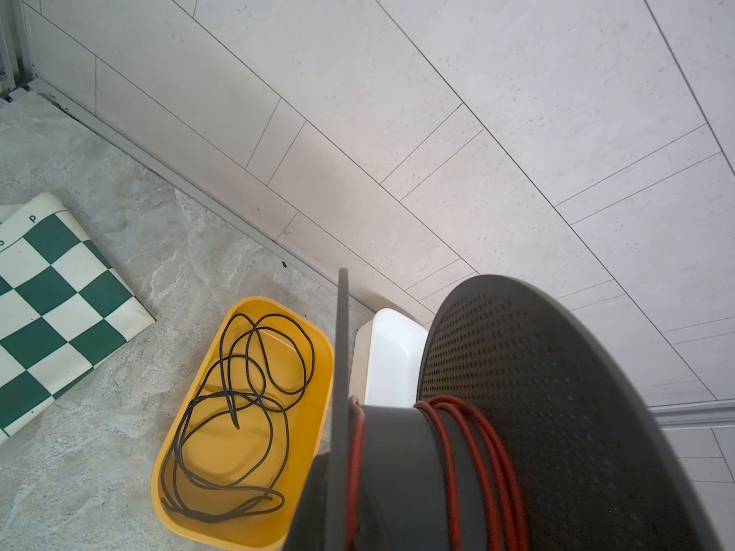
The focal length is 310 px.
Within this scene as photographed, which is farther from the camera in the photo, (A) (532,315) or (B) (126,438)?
(B) (126,438)

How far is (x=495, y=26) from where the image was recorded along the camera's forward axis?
30.4cm

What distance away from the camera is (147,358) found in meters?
0.327

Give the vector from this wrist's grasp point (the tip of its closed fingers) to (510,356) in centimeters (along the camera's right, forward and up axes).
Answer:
(6.1, 2.1, 3.0)

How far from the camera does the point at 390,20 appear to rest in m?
0.310

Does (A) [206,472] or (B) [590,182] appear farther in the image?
(B) [590,182]

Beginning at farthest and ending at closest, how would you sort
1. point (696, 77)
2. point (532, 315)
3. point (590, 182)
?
point (590, 182), point (696, 77), point (532, 315)

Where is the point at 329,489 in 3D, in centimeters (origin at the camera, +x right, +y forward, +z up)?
(-0.9, 6.8, -4.6)

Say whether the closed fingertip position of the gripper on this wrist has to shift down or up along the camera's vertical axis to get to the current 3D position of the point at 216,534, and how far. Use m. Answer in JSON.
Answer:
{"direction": "down", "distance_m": 0.182}

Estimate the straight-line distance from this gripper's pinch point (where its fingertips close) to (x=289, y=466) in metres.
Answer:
0.335

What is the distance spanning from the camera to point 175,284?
0.380 m

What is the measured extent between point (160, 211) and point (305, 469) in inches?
14.76

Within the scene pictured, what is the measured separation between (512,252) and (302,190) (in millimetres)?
324

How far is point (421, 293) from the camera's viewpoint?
58.5cm

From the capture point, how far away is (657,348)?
0.577 m

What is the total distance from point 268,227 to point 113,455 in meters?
0.360

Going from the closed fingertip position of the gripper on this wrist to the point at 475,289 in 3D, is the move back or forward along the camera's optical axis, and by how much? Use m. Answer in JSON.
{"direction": "forward", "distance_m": 0.048}

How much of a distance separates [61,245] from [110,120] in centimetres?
22.6

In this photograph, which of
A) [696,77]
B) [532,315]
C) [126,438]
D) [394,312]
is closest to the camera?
[532,315]

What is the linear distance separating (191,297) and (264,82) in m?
0.267

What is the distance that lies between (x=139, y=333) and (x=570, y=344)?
391 mm

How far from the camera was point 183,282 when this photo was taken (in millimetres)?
389

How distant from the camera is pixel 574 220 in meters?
0.430

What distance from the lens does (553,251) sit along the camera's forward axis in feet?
1.549

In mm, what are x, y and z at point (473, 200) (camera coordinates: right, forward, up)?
(136, 433, 91)

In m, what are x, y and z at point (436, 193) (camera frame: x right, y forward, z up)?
(0.088, 0.434, 0.101)

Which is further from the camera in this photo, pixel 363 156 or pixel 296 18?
pixel 363 156
